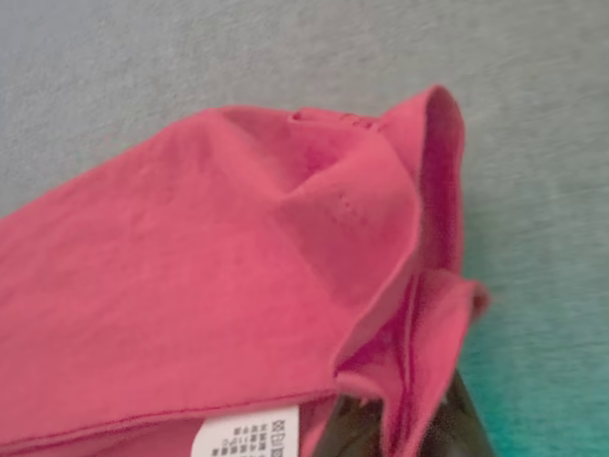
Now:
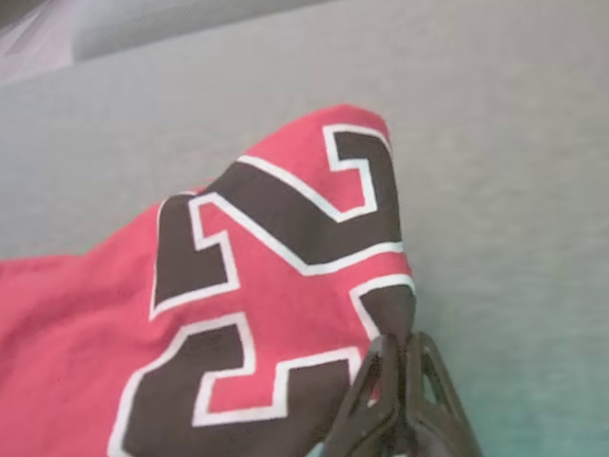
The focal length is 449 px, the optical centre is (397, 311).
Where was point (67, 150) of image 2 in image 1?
out of view
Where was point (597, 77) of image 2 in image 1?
out of view
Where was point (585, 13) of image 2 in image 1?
out of view
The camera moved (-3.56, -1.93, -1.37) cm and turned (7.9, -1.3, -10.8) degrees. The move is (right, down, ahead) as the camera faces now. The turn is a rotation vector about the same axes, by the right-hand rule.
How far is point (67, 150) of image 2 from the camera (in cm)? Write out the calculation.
In image 1: out of view, so can't triangulate
Depth ≈ 26.9 cm
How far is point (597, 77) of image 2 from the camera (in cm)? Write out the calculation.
In image 1: out of view, so can't triangulate
Depth ≈ 20.7 cm
